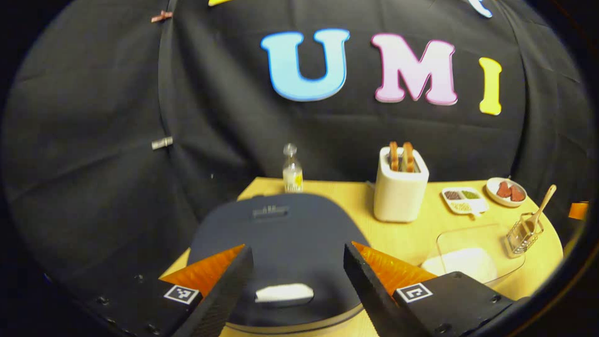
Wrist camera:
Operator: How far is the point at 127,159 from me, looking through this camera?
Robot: 0.552 m
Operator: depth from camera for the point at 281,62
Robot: 0.634 m
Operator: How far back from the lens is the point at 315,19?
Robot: 0.537 m
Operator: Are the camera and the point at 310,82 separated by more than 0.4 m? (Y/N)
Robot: Y
